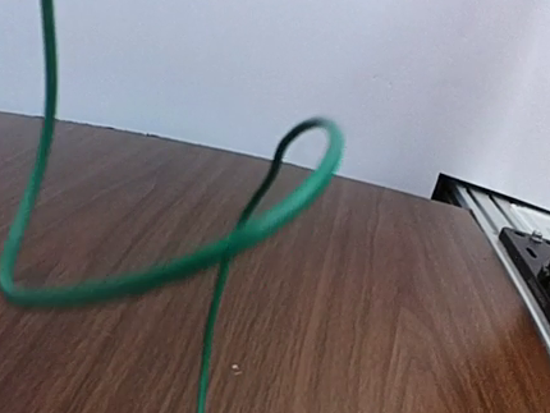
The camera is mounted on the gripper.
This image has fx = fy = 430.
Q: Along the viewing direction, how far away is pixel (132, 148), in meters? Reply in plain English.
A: Its depth is about 0.367 metres.
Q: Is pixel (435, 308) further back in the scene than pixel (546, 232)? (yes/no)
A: no
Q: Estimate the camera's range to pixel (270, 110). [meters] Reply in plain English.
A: It's 0.454 metres away.
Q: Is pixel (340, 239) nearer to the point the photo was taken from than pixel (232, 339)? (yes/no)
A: no
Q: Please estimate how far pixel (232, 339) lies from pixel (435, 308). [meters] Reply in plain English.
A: Best guess: 0.120 metres.
